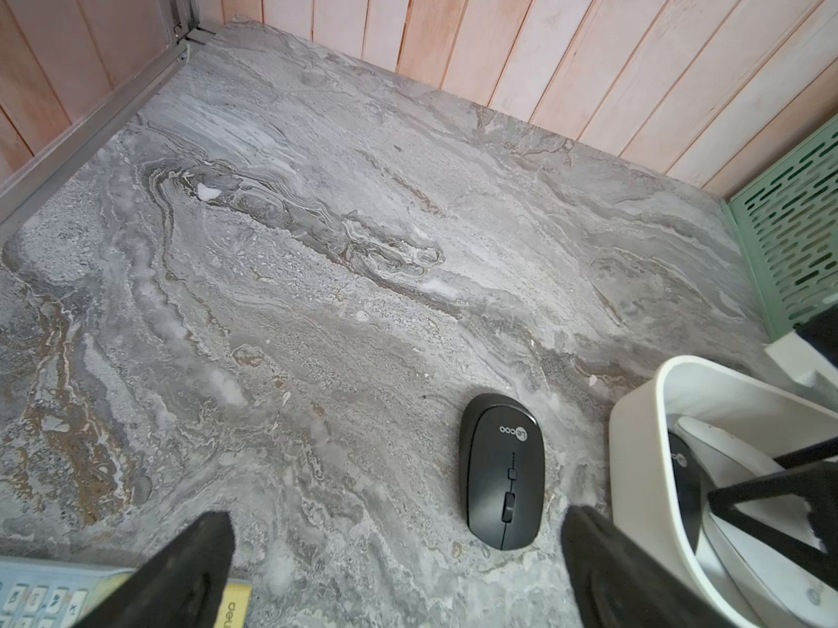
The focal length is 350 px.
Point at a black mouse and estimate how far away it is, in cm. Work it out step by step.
Pixel: (502, 452)
Edge pixels: (459, 471), (544, 471)
Span in pixels = 544 - 459 = 85 px
True span: about 5.8 cm
Distance from the camera = focal length * true span / span in pixels = 350 * 5.8 / 85 = 23.9 cm
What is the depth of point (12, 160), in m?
0.327
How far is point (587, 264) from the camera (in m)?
0.386
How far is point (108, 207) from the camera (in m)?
0.288
